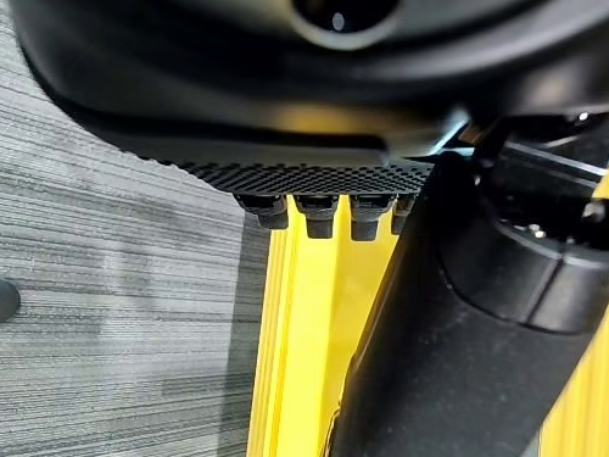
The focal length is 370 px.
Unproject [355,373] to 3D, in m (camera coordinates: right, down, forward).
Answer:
(0.012, 0.034, 0.084)

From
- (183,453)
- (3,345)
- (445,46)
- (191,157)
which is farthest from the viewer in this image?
(183,453)

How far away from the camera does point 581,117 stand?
0.050m

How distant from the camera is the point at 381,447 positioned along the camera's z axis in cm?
7.8

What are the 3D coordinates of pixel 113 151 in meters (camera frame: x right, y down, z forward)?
(-0.284, -0.113, 0.604)

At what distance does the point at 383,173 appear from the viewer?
0.271 ft

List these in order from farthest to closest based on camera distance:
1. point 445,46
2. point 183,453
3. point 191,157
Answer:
point 183,453 → point 191,157 → point 445,46

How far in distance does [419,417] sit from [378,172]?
0.052m

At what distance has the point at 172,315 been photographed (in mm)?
639

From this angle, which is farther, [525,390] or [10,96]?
[10,96]

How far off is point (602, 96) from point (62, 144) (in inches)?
25.61

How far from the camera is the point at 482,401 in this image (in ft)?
0.208

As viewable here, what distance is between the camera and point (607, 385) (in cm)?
15.5

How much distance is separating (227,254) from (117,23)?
667mm

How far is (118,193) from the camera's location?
605 millimetres

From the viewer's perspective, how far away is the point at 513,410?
62 mm

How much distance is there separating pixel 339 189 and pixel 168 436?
2.210 ft

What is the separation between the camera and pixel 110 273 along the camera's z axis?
0.590 meters

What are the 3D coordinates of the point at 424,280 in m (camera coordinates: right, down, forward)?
(0.021, 0.009, 0.061)

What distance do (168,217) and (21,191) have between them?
18.6cm

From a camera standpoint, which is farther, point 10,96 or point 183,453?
point 183,453

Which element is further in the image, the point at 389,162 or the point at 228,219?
the point at 228,219
